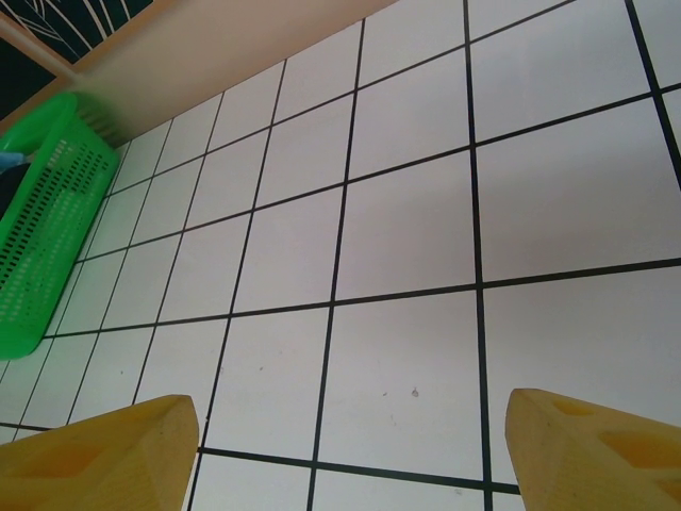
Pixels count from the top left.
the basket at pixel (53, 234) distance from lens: 51.4 centimetres
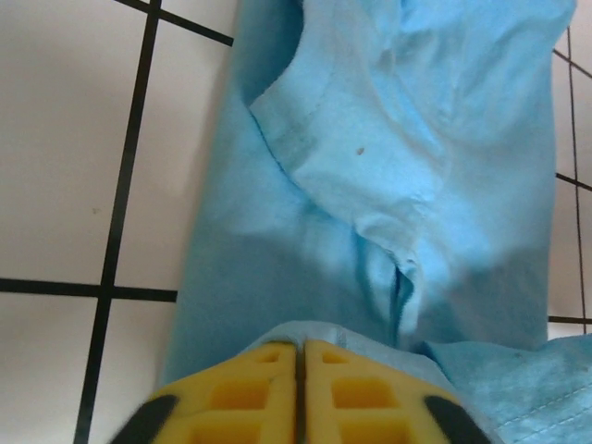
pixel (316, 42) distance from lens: 11.1 centimetres
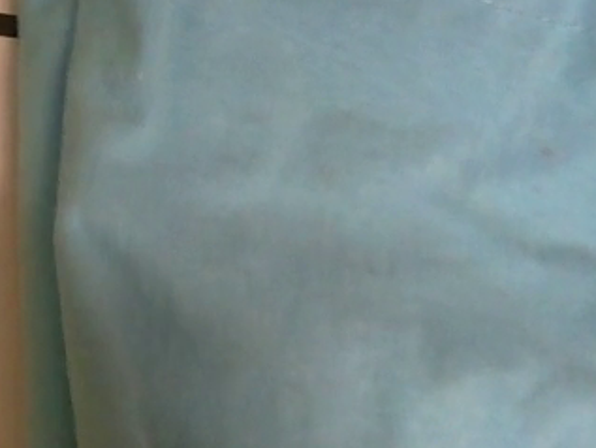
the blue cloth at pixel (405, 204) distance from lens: 13.0 centimetres
